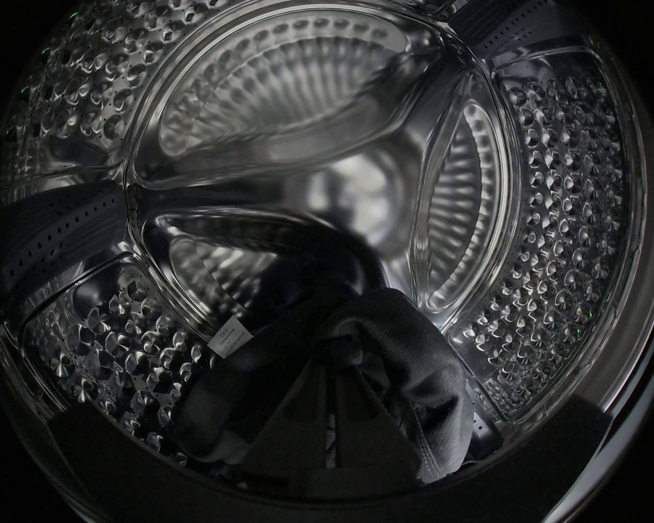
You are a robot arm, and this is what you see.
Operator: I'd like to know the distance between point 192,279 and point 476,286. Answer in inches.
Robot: 15.6 in
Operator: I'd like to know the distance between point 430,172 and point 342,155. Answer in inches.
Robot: 3.1 in
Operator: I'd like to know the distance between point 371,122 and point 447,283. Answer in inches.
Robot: 9.0 in
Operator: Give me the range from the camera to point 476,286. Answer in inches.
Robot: 8.9 in
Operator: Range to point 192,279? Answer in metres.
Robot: 0.173 m
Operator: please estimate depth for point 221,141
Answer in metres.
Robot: 0.119 m
